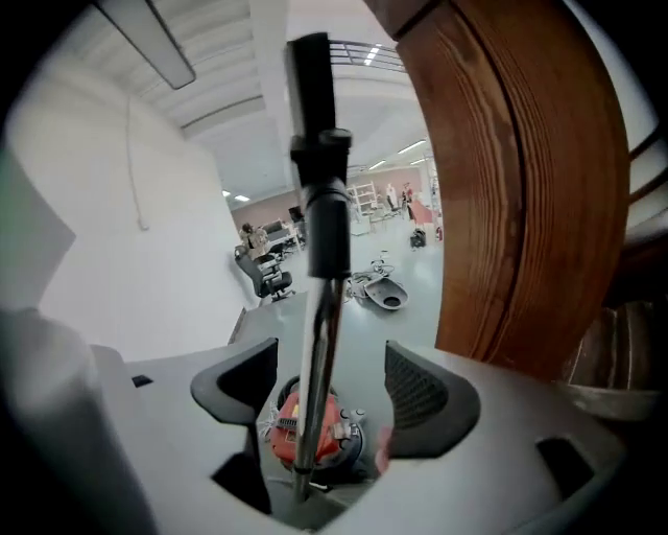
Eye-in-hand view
[request] How far does the camera sit from point 299,358?
[reply] About 43.1 inches.
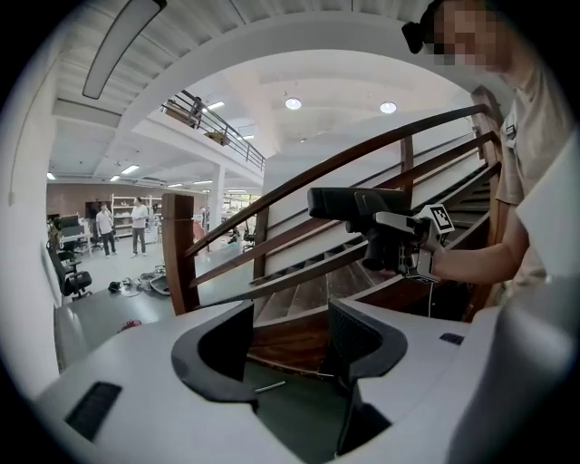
[request] How far does the camera sit from the black nozzle near 350,203?
[reply] About 10.1 inches.
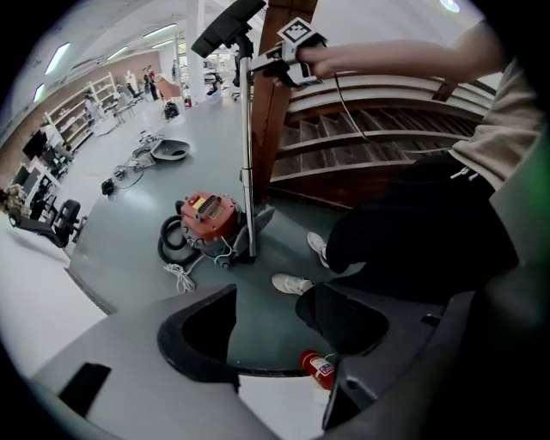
[request] How far does the camera sit from point 271,241?
[reply] About 39.1 inches.
